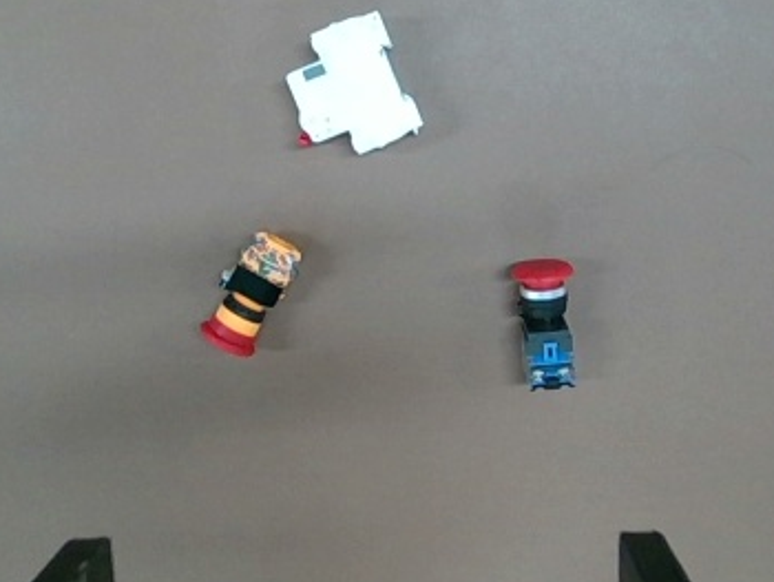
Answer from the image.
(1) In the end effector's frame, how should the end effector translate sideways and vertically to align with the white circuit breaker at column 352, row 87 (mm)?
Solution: left: 28mm / up: 108mm
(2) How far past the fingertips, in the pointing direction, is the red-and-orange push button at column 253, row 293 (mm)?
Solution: 374mm
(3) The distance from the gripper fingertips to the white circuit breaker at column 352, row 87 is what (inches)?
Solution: 14.9in
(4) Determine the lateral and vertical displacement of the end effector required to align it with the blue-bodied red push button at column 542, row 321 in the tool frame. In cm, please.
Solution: right: 8.9cm / down: 3.5cm
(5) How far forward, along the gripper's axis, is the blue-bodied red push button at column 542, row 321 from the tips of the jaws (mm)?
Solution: 367mm
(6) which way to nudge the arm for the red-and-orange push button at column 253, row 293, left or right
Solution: left
